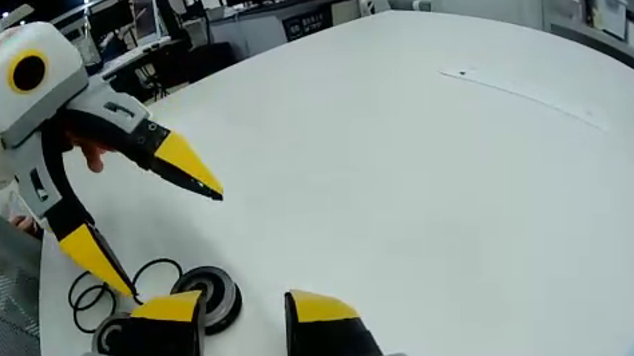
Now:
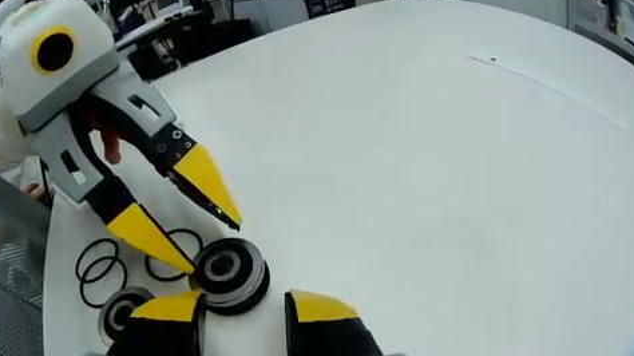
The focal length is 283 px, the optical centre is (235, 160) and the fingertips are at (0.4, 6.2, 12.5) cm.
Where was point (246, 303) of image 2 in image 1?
[221, 323]
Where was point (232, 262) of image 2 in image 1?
[206, 288]
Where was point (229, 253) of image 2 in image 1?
[204, 280]
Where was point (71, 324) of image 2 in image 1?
[66, 347]
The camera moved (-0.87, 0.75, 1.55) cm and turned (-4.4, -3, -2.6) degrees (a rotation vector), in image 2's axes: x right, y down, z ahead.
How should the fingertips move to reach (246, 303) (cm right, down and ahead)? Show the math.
Match in image 1: (221, 323)
Lens distortion: too large to triangulate
Depth: about 12.8 cm
Right of the camera: about 0.6 cm
Down from the camera: about 7.1 cm
Offset = (right, down, depth) - fingertips = (0.6, 7.1, 12.8) - (0.4, 6.2, 12.5) = (0.2, 0.9, 0.3) cm
Would the fingertips close on that exact spot? yes
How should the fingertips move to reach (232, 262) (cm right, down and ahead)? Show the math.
Match in image 1: (206, 288)
Lens distortion: too large to triangulate
Depth: about 14.1 cm
Right of the camera: about -0.2 cm
Down from the camera: about 5.4 cm
Offset = (right, down, depth) - fingertips = (-0.2, 5.4, 14.1) - (0.4, 6.2, 12.5) = (-0.6, -0.8, 1.6) cm
Would the fingertips close on that exact spot? no
